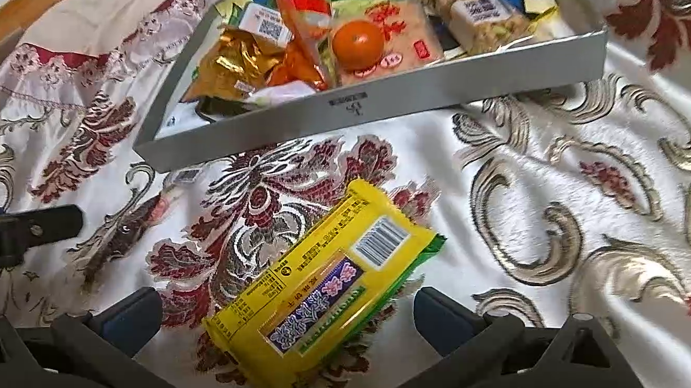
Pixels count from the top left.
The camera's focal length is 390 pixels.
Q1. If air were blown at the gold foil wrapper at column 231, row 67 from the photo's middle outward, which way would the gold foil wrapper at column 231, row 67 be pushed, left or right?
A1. left

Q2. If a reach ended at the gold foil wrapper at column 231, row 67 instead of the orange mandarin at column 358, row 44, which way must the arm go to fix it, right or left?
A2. right

